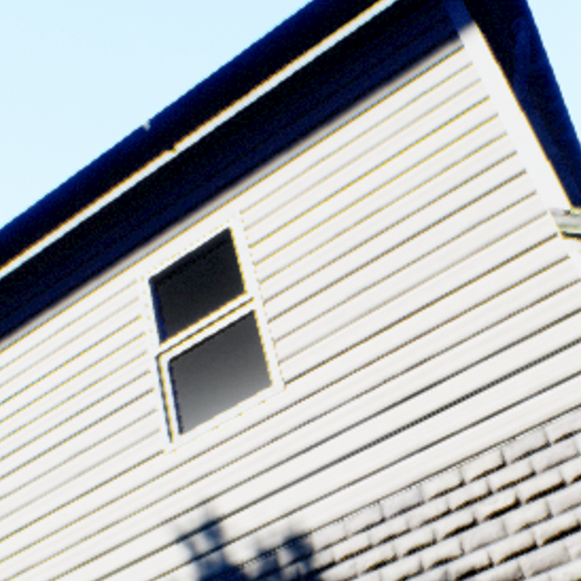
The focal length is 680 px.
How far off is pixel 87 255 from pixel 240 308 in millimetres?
1840

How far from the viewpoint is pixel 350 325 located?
4389 mm

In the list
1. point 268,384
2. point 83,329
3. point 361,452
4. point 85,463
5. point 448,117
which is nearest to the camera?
point 361,452

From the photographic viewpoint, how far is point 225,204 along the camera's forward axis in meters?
5.55

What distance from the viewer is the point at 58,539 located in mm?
5161

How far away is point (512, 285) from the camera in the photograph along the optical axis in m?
3.82

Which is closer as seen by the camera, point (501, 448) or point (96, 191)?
point (501, 448)

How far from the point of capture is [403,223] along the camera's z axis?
447 centimetres

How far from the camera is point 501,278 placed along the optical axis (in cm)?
388

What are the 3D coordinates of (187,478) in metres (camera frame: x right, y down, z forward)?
(-0.67, 1.28, 4.68)

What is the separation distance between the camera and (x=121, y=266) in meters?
5.99

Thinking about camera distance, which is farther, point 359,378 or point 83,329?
point 83,329

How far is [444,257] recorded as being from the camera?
418 centimetres

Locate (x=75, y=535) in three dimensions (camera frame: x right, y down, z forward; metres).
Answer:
(-1.51, 1.78, 5.08)

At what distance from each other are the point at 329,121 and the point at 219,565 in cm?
320

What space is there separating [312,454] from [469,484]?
1.07 m

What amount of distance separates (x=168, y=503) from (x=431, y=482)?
6.40 ft

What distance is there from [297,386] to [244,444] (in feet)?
1.71

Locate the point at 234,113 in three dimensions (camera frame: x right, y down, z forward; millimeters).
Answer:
(-364, -1304, 5643)

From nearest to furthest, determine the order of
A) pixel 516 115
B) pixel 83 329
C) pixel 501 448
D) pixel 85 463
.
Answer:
1. pixel 501 448
2. pixel 516 115
3. pixel 85 463
4. pixel 83 329

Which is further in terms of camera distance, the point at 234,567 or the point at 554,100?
the point at 554,100

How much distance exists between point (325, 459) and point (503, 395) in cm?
118

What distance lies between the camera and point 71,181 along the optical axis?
19.7 ft
